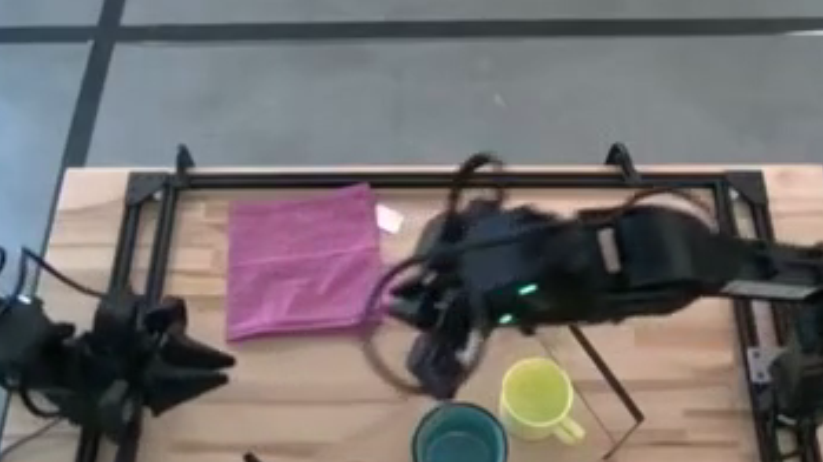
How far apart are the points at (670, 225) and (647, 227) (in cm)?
1.7
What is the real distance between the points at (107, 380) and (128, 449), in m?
0.081
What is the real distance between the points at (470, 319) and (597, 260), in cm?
12.9
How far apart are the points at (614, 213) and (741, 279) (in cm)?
10.8
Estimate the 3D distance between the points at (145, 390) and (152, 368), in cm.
2.1
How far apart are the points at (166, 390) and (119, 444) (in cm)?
7.2
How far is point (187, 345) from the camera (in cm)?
77.5
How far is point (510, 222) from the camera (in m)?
0.514
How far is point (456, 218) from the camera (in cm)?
59.0
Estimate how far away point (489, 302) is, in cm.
59.9
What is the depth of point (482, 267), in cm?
51.7
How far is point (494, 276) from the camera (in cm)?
50.9
